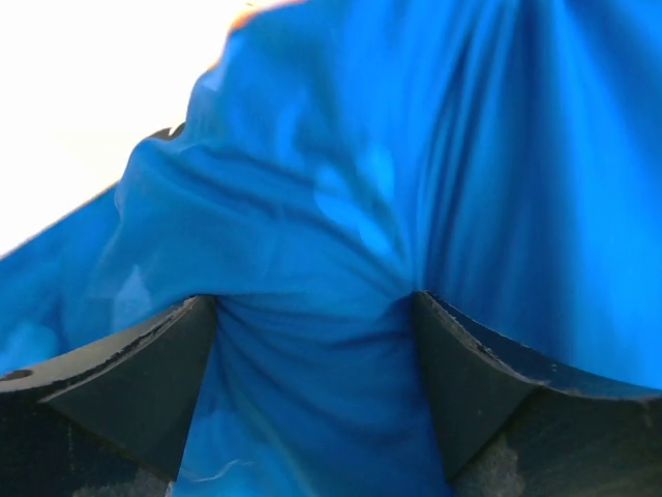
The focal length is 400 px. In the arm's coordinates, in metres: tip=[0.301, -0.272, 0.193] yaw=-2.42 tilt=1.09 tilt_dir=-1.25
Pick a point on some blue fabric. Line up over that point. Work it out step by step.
Blue fabric: at (378, 150)
Going straight down, the gripper lands at: (314, 300)
Error right in the picture ≈ 0.012 m
Error up in the picture ≈ 0.052 m
Picture right, in the arm's axes = (cos(yaw), sin(yaw)) = (cos(-2.42), sin(-2.42)) = (-0.751, -0.661)
Picture up, in the arm's axes = (-sin(yaw), cos(yaw)) = (0.661, -0.751)
Move = error right * picture right + error up * picture up = 0.012 * (-0.751, -0.661) + 0.052 * (0.661, -0.751) = (0.025, -0.047) m
Target = tip + move = (0.301, -0.272) + (0.025, -0.047) = (0.326, -0.319) m
Distance to move = sqrt(0.025^2 + (-0.047)^2) = 0.053 m
Lined up before the move (within 0.02 m)? 0.053 >= 0.02, so no
